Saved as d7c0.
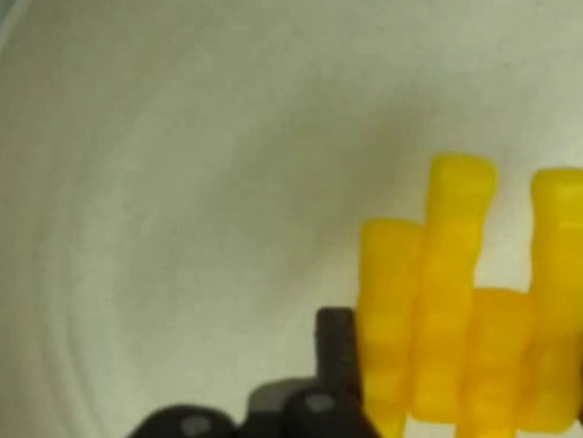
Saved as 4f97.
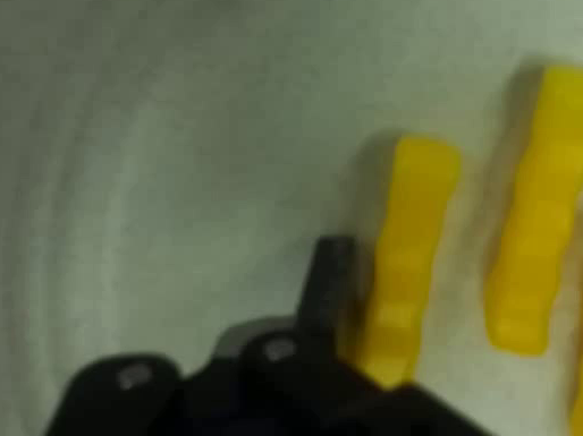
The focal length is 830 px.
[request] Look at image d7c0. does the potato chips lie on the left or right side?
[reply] Right.
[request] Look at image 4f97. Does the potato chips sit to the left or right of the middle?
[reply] Right.
